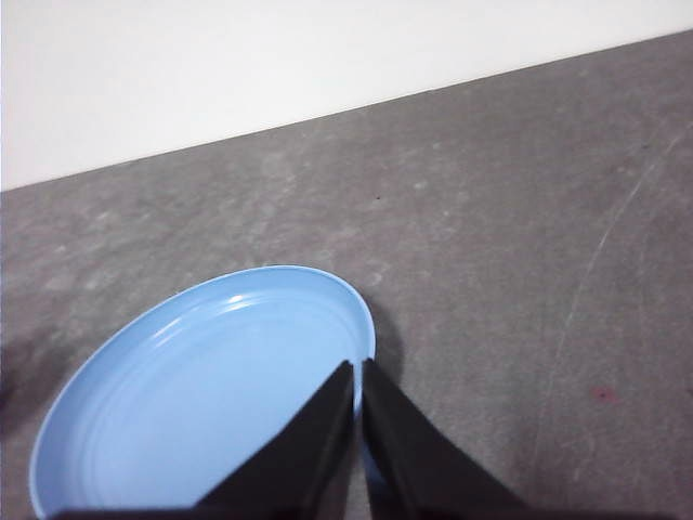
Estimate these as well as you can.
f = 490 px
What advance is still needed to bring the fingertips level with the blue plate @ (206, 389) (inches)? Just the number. 6.0
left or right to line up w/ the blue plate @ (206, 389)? left
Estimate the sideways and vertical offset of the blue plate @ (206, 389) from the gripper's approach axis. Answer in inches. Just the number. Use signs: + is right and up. -3.7, -4.6
